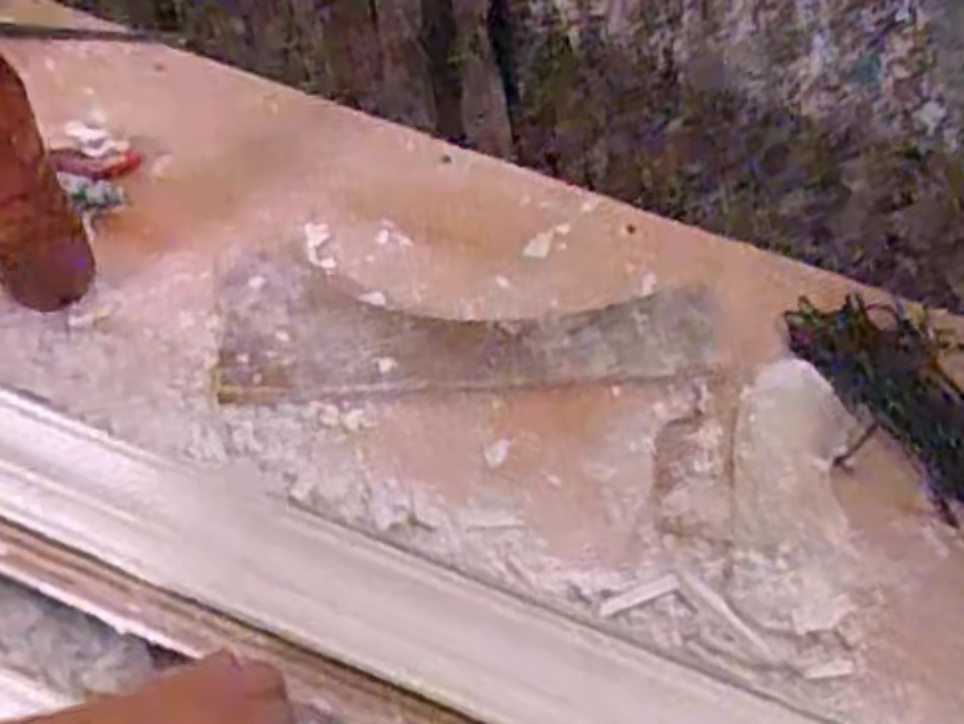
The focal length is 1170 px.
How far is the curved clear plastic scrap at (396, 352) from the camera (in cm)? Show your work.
Opposite edges: (220, 327), (715, 327)
Physical size ≈ 33.1 cm
Size in pixels = 715 − 220 = 495 px
Depth = focal length × physical size ÷ size in pixels = 1170 × 33.1 ÷ 495 = 78.2 cm
